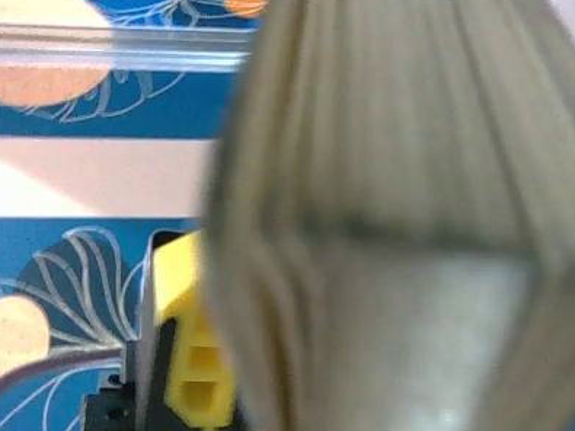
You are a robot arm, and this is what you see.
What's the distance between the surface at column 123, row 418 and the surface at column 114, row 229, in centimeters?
Straight line: 59.7 cm.

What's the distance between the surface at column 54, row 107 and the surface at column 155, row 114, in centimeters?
Straight line: 13.3 cm.

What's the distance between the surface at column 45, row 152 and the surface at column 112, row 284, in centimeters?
Straight line: 20.0 cm.

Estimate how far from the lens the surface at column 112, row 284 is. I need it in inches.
It's about 29.5 in away.

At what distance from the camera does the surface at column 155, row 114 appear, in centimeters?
Roughly 80.0 cm.

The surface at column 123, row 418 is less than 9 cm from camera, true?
no

